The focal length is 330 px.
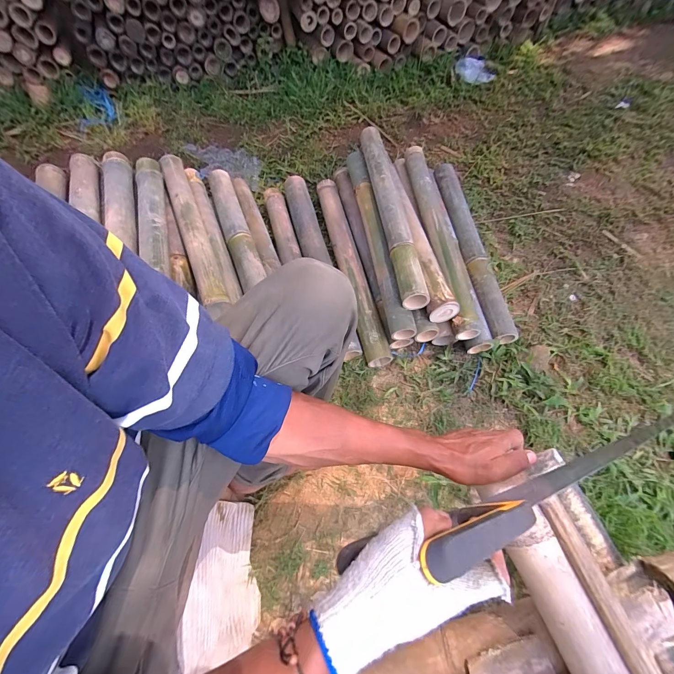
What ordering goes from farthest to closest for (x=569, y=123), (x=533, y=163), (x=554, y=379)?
1. (x=569, y=123)
2. (x=533, y=163)
3. (x=554, y=379)

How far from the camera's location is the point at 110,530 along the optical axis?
9.61 inches

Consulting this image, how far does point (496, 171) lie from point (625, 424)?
867 millimetres

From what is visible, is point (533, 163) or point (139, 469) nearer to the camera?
point (139, 469)

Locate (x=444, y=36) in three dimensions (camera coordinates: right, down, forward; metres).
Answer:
(0.483, -1.353, 1.495)

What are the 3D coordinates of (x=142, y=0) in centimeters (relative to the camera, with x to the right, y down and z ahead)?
(-71.3, -123.7, 121.8)

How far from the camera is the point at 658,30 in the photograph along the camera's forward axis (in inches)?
63.94

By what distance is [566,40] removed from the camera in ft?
5.273

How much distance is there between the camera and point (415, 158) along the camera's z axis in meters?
0.966

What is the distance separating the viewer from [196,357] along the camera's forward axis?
0.848 ft

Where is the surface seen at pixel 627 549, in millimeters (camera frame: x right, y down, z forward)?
(491, 359, 561)

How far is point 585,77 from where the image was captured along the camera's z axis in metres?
1.434

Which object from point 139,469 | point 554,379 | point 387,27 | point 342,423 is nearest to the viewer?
point 139,469

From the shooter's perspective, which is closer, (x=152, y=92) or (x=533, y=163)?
(x=533, y=163)

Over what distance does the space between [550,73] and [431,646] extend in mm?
2040

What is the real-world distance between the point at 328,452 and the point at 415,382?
0.458m

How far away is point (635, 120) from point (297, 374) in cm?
176.4

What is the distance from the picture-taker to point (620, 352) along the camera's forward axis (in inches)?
31.33

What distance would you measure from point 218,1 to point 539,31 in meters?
1.465

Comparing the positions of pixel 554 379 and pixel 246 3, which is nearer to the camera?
pixel 554 379

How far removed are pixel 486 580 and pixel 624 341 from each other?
2.698 ft

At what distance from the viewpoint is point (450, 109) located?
51.31 inches

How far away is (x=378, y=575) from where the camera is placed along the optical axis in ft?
0.793
